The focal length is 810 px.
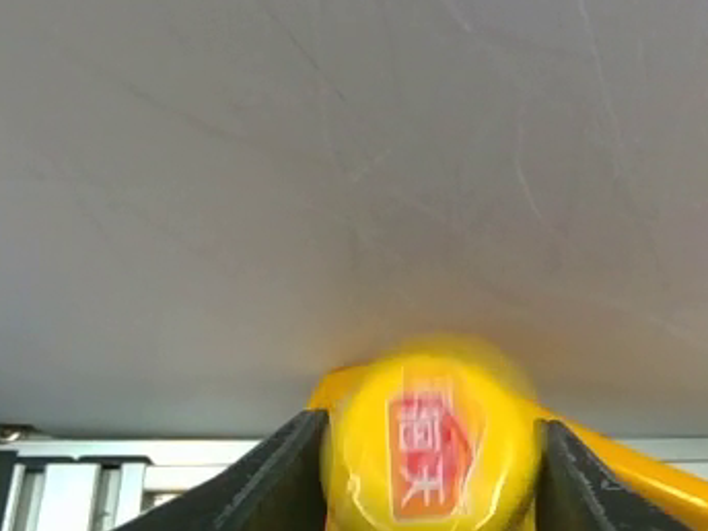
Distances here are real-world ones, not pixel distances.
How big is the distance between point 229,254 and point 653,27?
0.127m

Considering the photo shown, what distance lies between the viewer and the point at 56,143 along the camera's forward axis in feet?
0.628

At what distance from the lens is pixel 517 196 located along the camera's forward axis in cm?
19.8

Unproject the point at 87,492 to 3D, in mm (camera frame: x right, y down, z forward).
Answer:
(-105, 90, 327)

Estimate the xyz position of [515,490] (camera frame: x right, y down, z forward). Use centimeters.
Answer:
(2.6, 3.6, 12.5)

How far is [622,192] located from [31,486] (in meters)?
0.259

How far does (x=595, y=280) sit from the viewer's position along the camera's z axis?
230 millimetres

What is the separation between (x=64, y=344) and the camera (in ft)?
0.937

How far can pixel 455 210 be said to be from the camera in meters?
0.205

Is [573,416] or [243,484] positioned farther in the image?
[573,416]

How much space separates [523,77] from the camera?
16.3 cm

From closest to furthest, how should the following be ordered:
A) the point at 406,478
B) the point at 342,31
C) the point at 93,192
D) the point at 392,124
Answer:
the point at 406,478 → the point at 342,31 → the point at 392,124 → the point at 93,192

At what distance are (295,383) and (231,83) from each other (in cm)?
15.8

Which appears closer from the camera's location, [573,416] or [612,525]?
[612,525]

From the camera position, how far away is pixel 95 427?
0.355 m

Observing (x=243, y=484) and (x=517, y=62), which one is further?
(x=517, y=62)

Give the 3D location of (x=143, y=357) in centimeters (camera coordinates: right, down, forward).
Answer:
(-7.3, 3.2, 29.1)

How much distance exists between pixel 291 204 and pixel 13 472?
0.654 feet

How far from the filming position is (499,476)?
0.125 metres

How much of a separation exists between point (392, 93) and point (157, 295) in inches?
4.47

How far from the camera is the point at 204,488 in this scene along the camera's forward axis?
0.347 feet

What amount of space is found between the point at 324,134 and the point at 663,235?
0.308ft

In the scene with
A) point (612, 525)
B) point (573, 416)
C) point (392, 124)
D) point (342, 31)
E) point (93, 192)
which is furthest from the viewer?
point (573, 416)
